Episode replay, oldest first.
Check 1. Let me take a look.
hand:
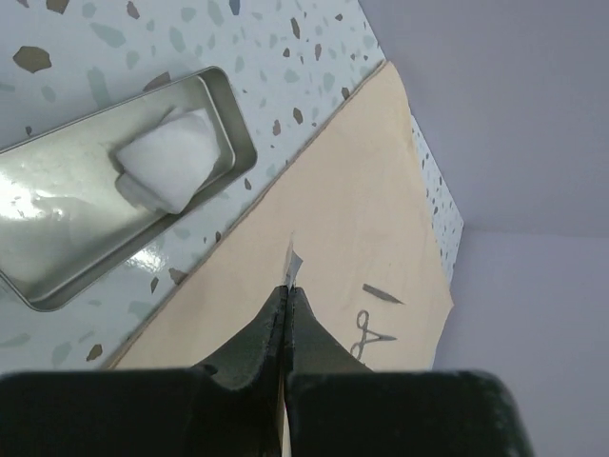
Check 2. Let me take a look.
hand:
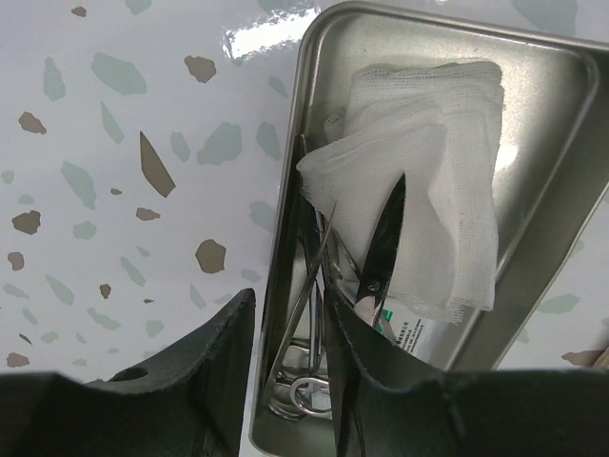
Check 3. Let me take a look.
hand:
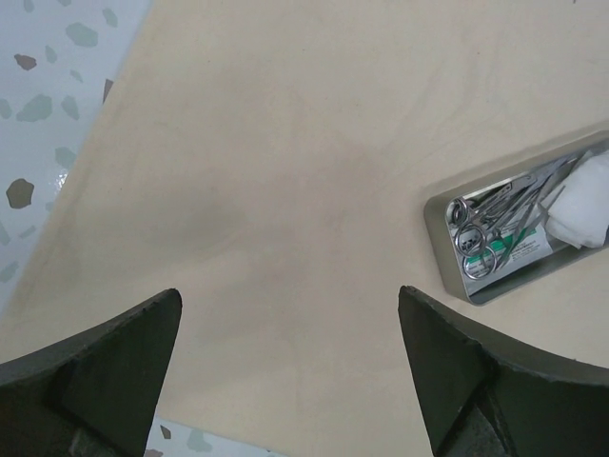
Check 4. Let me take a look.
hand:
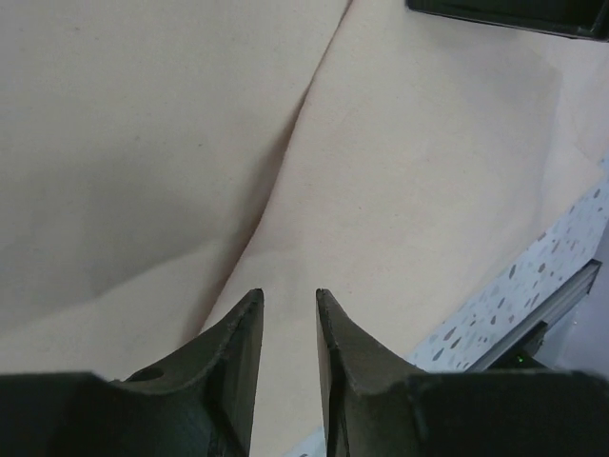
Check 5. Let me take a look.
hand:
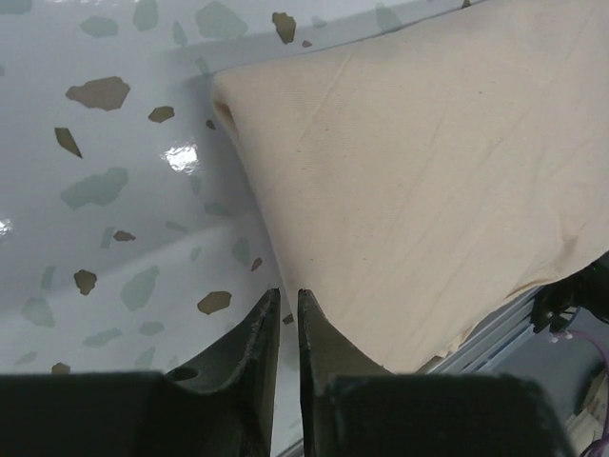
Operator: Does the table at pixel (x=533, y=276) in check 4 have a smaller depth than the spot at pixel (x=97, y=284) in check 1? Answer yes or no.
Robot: no
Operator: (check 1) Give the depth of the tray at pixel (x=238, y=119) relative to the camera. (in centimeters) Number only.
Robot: 31.2
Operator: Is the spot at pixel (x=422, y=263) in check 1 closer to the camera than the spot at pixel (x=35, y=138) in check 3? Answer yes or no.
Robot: no
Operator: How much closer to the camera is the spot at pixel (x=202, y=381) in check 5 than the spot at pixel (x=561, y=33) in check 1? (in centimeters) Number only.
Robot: 37.8
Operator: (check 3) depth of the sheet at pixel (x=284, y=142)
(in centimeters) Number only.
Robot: 26.4
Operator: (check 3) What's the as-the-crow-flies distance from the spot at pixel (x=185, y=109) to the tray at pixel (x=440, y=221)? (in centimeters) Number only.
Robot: 19.9
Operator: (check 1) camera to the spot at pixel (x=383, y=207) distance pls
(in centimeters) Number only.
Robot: 57.7
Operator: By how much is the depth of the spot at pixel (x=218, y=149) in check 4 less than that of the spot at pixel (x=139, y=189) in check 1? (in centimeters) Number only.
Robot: 10.6
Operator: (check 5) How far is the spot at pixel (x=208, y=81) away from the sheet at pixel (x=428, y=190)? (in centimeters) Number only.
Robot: 11.1
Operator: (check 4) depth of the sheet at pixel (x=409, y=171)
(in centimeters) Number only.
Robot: 23.3
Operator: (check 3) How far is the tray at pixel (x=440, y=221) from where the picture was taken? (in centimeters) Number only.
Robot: 28.1
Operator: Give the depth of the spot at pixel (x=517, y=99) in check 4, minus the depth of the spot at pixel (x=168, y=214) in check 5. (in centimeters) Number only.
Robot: 10.6
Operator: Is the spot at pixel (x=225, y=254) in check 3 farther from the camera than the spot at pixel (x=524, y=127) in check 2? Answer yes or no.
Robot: yes
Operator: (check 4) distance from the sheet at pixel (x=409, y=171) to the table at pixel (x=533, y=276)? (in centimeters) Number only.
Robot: 36.0
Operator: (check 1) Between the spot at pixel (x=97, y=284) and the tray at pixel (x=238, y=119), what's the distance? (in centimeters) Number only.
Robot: 16.7
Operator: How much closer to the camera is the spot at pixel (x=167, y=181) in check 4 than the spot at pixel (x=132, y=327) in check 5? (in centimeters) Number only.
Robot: 3.4
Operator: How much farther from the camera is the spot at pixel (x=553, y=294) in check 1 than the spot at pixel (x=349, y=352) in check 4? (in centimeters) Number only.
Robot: 73.6
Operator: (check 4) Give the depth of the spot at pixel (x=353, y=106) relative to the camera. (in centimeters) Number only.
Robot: 18.7
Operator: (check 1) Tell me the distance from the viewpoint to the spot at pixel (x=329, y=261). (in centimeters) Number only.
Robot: 47.2
